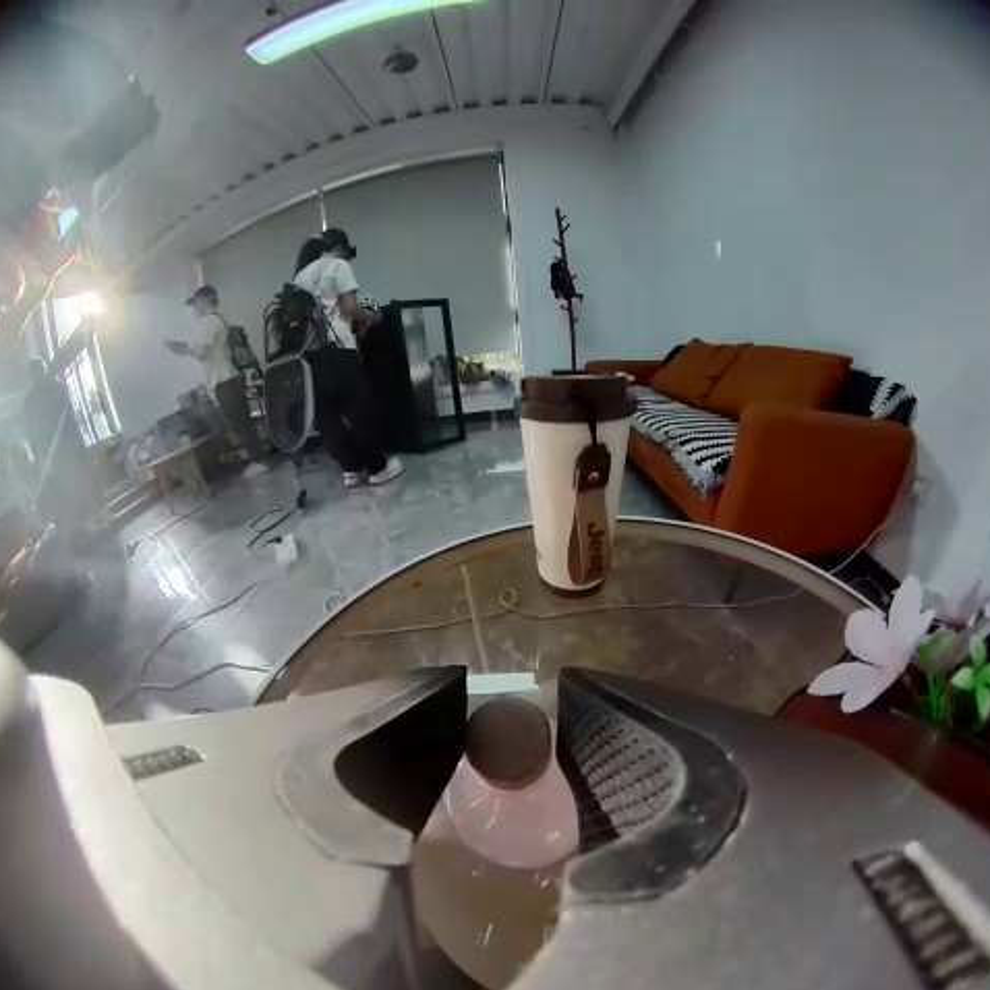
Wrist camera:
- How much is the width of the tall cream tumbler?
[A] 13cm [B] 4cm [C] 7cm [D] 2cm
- C
